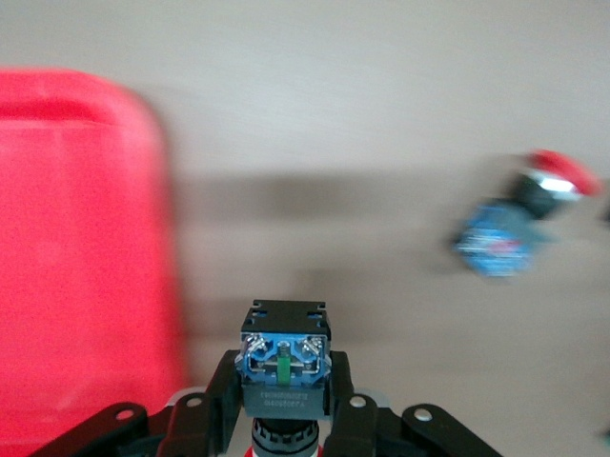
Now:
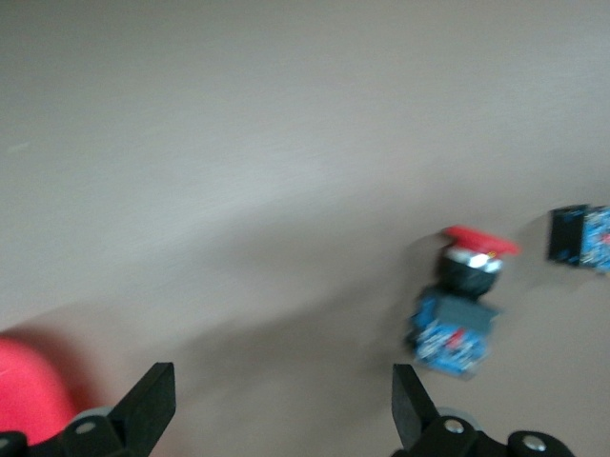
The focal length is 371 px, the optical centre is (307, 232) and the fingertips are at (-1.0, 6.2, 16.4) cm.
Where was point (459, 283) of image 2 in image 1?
[524, 197]
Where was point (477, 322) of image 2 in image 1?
[525, 238]
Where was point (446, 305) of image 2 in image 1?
[504, 213]
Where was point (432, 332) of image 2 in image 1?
[481, 231]
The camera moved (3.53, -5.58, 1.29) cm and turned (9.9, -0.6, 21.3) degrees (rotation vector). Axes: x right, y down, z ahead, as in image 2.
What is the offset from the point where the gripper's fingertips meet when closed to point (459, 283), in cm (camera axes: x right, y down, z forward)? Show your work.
Match in image 1: (524, 197)
Lens distortion: small
Without the rotation = (524, 197) rotated by (-9.9, 0.6, -21.3) degrees = (509, 184)
Shift in y = 184 − 283 = -99 px
Pixels from centre = 184 − 232 = -48 px
Depth = (focal length × move down − pixels from centre × move ahead) ÷ shift = (371 × (-5.58) − (-48) × 1.29) ÷ (-99) = (-2070.18 − (-61.92)) ÷ (-99) = -2008.26 ÷ (-99) = 20.3 cm
Right of the camera = (x − centre x) × depth ÷ focal length = (459 − 307) × 20.3 ÷ 371 = 8.3 cm
Down from the camera = (y − centre y) × depth ÷ focal length = (283 − 232) × 20.3 ÷ 371 = 2.8 cm
From the fingertips = (right, down, depth) − fingertips = (8.3, 2.8, 20.3) − (-1.0, 6.2, 16.4) = (9.3, -3.4, 3.9) cm
Would the fingertips close on that exact spot? no
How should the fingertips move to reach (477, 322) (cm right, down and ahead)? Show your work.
Match in image 1: (525, 238)
Lens distortion: small
Without the rotation = (525, 238) rotated by (-9.9, 0.6, -21.3) degrees = (529, 220)
Shift in y = 220 − 322 = -102 px
Pixels from centre = 220 − 232 = -12 px
Depth = (focal length × move down − pixels from centre × move ahead) ÷ shift = (371 × (-5.58) − (-12) × 1.29) ÷ (-102) = (-2070.18 − (-15.48)) ÷ (-102) = -2054.7 ÷ (-102) = 20.1 cm
Right of the camera = (x − centre x) × depth ÷ focal length = (477 − 307) × 20.1 ÷ 371 = 9.2 cm
Down from the camera = (y − centre y) × depth ÷ focal length = (322 − 232) × 20.1 ÷ 371 = 4.9 cm
From the fingertips = (right, down, depth) − fingertips = (9.2, 4.9, 20.1) − (-1.0, 6.2, 16.4) = (10.2, -1.3, 3.7) cm
Would the fingertips close on that exact spot? no
